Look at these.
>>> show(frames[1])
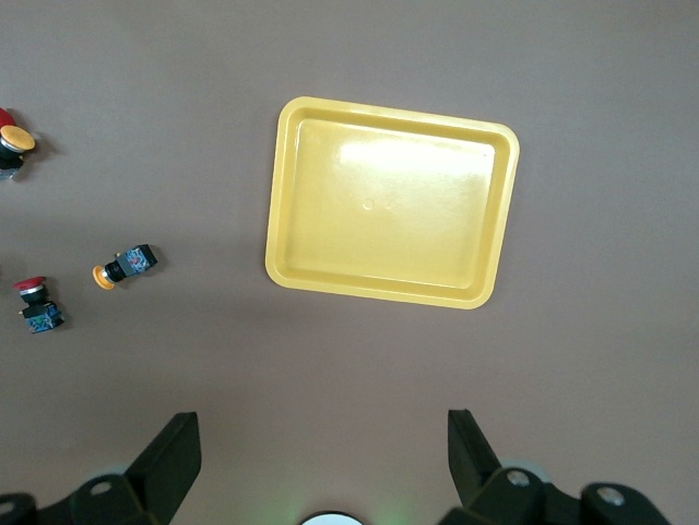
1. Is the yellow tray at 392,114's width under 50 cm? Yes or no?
yes
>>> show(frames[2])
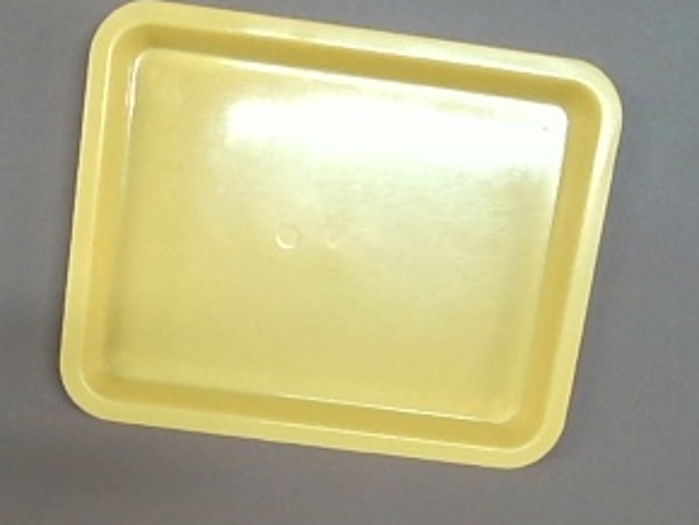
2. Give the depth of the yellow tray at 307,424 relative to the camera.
about 61.2 cm
